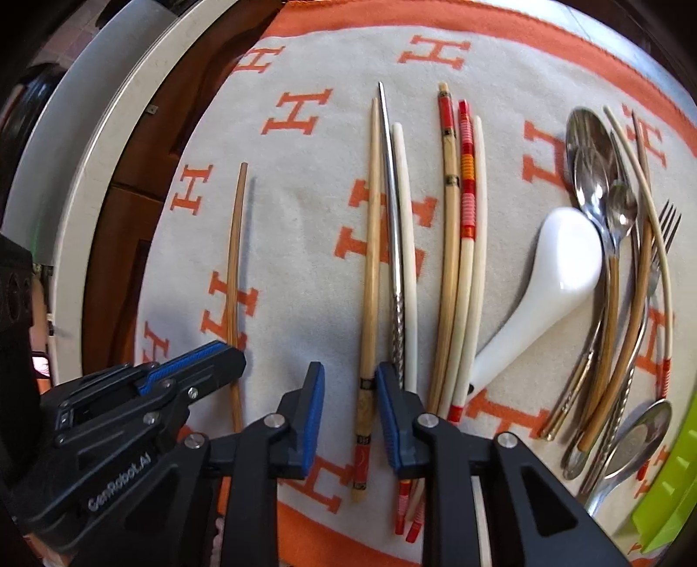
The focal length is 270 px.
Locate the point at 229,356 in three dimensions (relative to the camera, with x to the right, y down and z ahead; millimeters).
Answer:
(-62, 29, 125)

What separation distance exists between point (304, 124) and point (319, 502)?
237 mm

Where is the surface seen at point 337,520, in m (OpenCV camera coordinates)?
(-0.007, 0.136, 0.123)

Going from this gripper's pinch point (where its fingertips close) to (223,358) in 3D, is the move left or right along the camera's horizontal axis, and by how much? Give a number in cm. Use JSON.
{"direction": "left", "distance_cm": 6.4}

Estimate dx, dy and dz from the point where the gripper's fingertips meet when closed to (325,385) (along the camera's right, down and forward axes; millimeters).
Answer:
(-13, 6, 1)

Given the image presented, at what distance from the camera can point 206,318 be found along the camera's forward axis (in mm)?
160

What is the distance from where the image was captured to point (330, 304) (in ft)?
0.429

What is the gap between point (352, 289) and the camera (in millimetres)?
128

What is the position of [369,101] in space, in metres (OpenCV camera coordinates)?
(0.012, -0.121, 0.129)

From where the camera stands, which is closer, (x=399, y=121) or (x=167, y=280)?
(x=399, y=121)

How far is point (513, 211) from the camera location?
0.337 feet

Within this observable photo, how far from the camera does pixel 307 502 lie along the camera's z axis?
130mm

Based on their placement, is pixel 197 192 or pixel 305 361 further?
pixel 197 192

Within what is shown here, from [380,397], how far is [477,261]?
0.071 metres

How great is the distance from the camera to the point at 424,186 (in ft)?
0.386

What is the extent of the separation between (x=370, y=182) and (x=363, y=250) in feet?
0.117

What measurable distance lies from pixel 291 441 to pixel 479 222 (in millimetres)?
113

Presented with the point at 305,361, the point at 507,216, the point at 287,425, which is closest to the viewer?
the point at 287,425

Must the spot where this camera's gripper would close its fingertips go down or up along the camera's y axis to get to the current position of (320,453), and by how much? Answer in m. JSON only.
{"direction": "down", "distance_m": 0.048}

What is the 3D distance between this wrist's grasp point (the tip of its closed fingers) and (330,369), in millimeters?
11

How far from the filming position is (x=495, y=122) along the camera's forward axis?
0.104m

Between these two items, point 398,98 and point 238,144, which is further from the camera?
point 238,144

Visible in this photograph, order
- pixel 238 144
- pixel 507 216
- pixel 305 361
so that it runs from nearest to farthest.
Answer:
pixel 507 216 → pixel 305 361 → pixel 238 144

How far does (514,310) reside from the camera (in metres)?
0.102

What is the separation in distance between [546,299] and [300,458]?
0.105m

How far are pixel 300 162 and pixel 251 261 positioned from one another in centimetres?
6.7

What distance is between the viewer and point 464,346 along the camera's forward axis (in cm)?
10.4
